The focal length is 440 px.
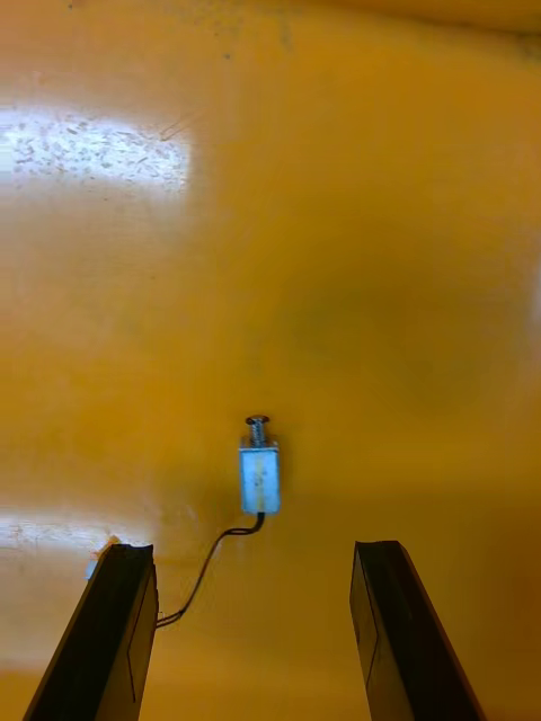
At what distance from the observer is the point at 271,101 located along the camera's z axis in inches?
4.51

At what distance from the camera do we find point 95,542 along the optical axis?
14.1 cm

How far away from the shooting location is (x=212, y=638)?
150mm

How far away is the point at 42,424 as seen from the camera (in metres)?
0.13

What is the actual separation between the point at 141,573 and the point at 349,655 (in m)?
0.10

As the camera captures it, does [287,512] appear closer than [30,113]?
No

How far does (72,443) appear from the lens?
134 mm

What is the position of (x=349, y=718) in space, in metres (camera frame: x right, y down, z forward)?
(0.033, 0.134, 0.159)

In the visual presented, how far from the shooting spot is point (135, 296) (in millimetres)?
125

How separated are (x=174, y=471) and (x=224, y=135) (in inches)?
3.84

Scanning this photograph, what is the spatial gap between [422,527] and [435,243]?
90 millimetres

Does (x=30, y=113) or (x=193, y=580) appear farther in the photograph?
(x=193, y=580)

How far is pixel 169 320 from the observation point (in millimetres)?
126

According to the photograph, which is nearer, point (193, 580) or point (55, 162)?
point (55, 162)

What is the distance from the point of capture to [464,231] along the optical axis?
123 mm

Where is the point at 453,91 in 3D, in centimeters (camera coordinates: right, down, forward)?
(5.1, -6.8, 11.5)

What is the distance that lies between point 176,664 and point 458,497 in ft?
0.37

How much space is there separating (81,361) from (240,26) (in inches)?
3.88

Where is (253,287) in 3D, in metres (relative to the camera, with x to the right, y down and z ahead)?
(-0.002, -0.017, 0.125)

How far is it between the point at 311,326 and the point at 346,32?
76 millimetres

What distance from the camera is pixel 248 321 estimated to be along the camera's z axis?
127 mm
